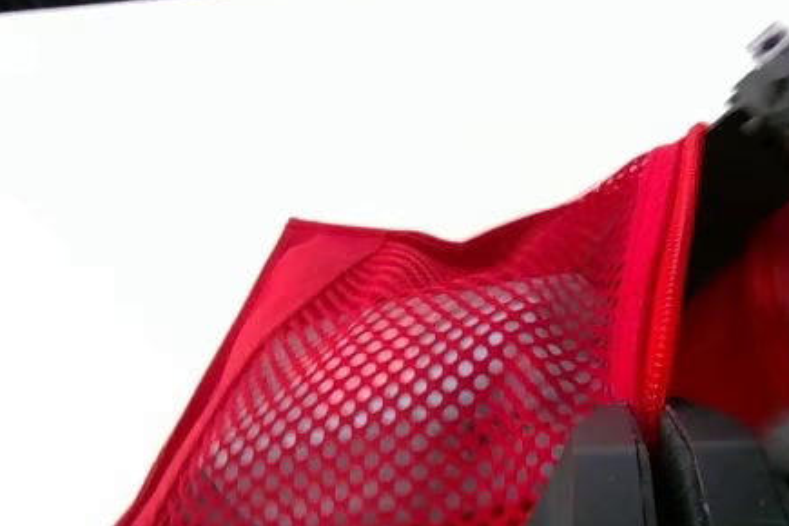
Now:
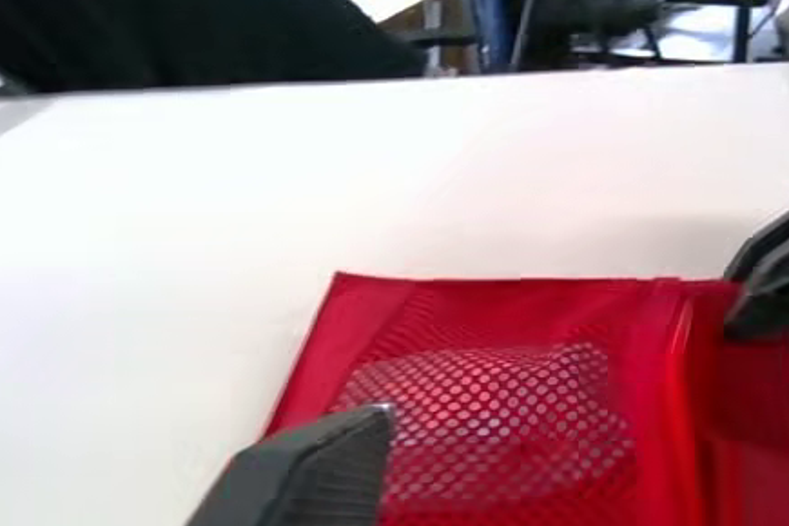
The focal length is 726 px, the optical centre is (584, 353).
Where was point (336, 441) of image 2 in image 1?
on the gripper
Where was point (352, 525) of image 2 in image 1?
on the gripper
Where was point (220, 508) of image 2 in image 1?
on the gripper
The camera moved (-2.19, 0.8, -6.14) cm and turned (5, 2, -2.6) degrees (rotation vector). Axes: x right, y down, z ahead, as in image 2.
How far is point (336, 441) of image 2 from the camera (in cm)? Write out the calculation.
Match in image 1: it moves with the camera, so can't triangulate
Depth by eye ≈ 8.1 cm
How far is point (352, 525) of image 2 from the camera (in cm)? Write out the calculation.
Match in image 1: it moves with the camera, so can't triangulate
Depth by eye ≈ 8.3 cm
